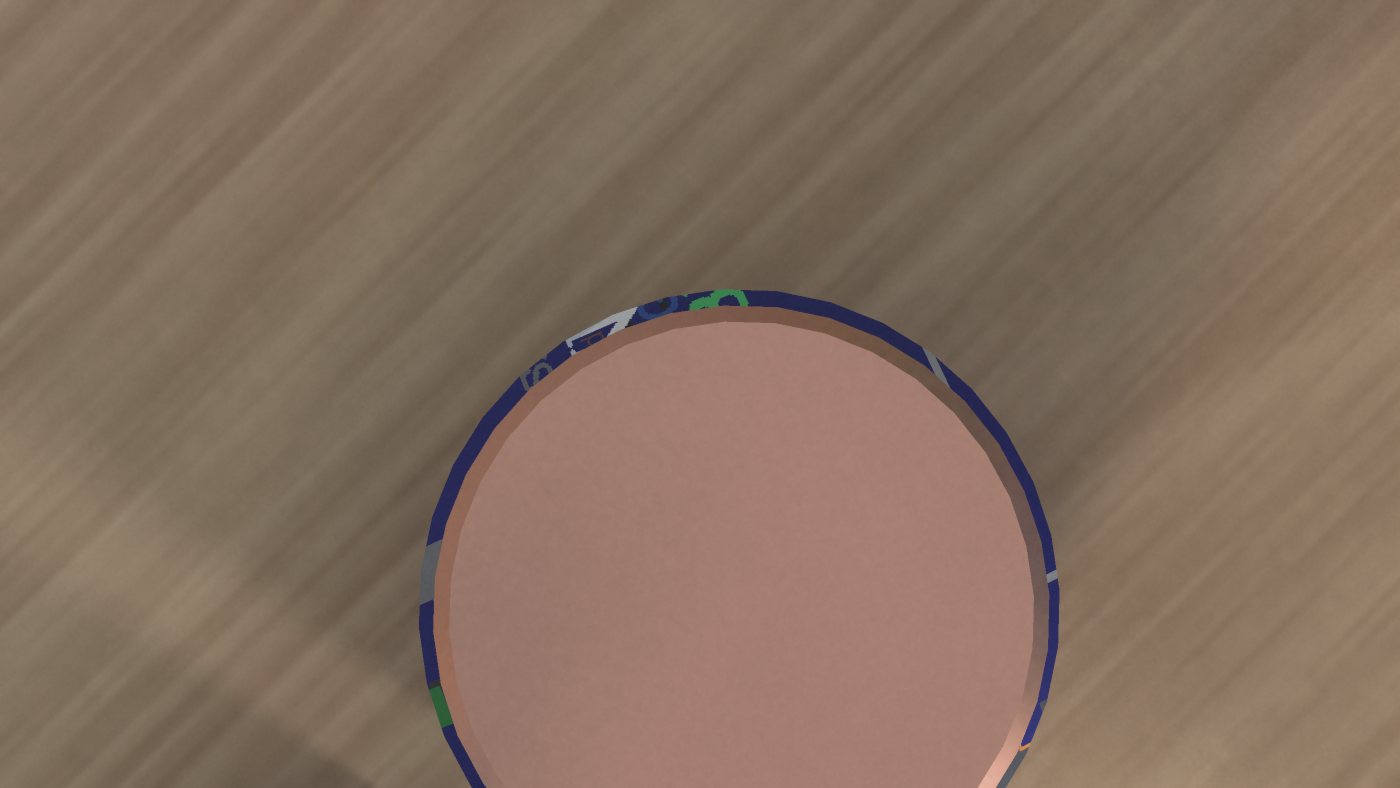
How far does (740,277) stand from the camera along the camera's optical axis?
0.508m

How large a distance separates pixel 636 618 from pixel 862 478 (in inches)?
1.22

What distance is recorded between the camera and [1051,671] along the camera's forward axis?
1.363 feet

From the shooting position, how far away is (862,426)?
1.302 ft

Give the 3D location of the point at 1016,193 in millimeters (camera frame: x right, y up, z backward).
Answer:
(47, 30, -508)

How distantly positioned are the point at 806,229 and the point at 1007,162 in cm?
3.2

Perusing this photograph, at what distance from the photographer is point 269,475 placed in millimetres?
507

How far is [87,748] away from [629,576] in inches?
5.53

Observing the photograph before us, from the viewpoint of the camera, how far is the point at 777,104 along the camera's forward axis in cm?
50.9

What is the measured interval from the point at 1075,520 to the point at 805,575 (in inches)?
4.68

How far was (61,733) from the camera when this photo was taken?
0.505 m

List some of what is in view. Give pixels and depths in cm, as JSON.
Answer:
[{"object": "jar", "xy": [739, 563], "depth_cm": 39.6}]

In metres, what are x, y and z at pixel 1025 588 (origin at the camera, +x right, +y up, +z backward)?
(0.038, -0.023, -0.396)

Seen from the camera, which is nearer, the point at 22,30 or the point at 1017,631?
the point at 1017,631

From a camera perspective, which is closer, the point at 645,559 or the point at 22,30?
the point at 645,559

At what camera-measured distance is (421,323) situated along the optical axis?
50.8 centimetres

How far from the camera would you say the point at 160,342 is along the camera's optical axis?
0.507 m
